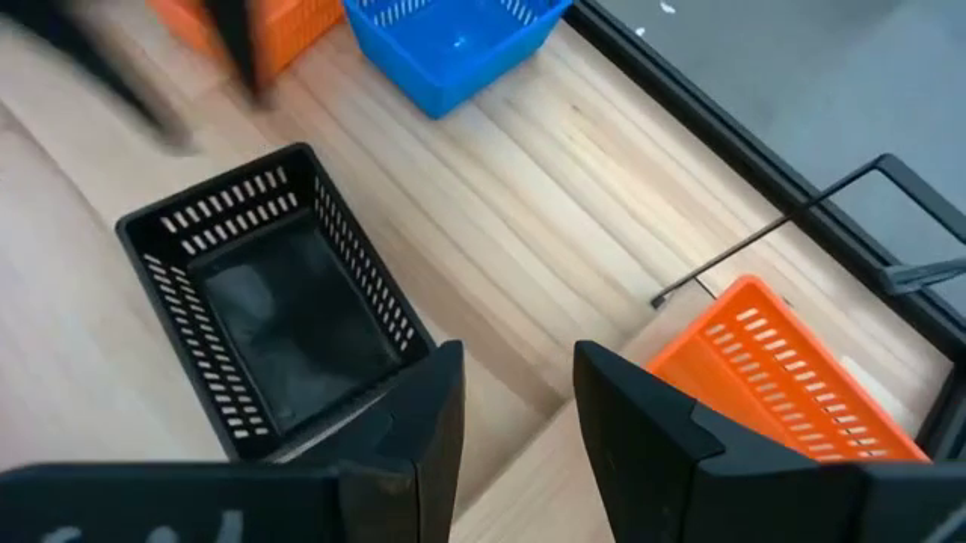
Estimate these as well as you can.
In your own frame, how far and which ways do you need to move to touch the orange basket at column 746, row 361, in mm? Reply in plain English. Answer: From the current fingertip position, the orange basket at column 746, row 361 is reached by moving 145 millimeters to the right, 93 millimeters down and 155 millimeters forward.
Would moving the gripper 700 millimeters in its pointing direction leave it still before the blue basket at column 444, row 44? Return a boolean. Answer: False
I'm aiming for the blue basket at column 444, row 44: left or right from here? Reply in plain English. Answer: The blue basket at column 444, row 44 lies to the gripper's left.
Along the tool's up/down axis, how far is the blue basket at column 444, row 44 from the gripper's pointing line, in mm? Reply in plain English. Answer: For the arm to point straight at the blue basket at column 444, row 44, its up/down shift in the gripper's own frame is 92 millimeters up.
